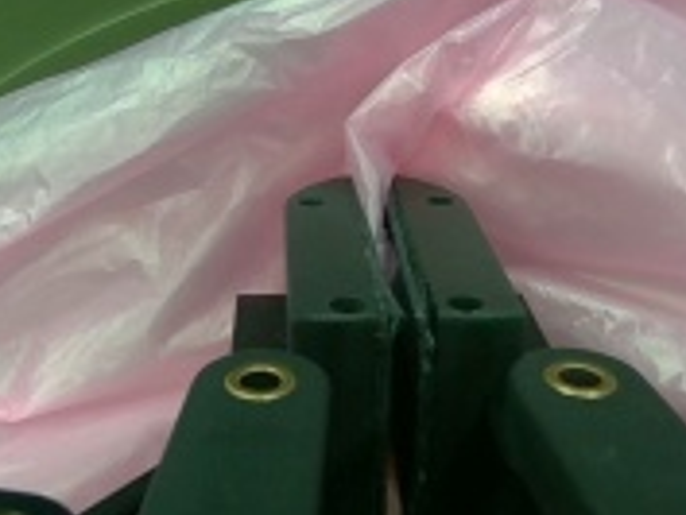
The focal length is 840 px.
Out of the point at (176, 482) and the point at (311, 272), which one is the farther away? point at (311, 272)
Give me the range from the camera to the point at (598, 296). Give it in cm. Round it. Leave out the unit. 11
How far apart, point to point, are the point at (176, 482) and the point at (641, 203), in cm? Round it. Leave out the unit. 7
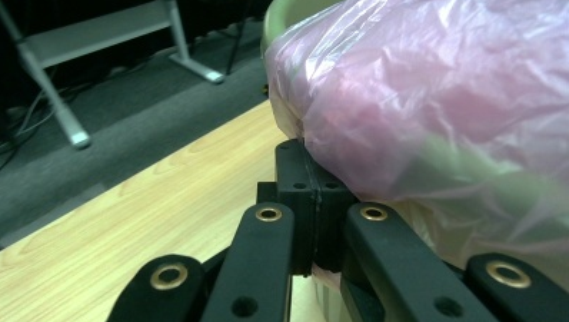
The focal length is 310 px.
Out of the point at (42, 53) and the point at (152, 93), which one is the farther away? point at (152, 93)
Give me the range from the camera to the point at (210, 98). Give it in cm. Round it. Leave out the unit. 168
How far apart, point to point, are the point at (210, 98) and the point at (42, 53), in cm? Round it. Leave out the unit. 80
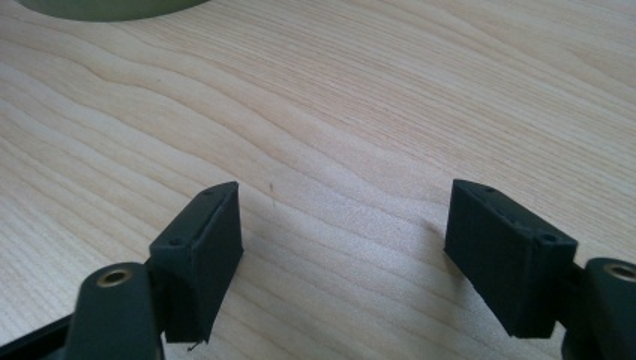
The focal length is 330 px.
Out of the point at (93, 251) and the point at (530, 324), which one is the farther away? point at (93, 251)
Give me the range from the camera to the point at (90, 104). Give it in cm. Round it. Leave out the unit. 14
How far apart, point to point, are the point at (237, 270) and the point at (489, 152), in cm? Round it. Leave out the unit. 10
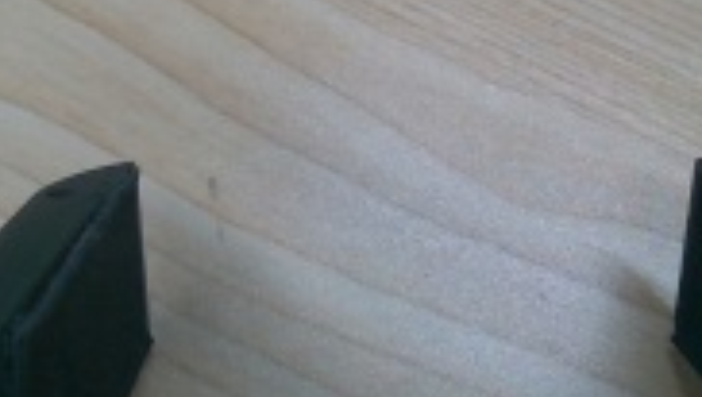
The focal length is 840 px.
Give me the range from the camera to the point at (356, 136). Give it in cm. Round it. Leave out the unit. 12
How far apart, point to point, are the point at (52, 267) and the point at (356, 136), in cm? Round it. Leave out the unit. 6
